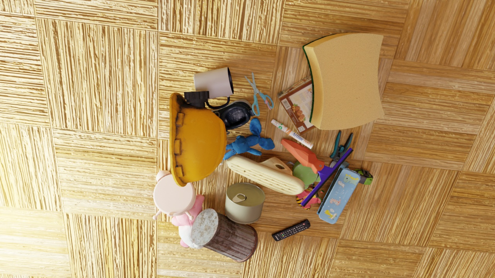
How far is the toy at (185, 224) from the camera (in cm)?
122.7
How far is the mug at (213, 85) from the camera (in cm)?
101.1
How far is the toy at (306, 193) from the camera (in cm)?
119.6
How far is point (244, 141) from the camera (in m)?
1.048
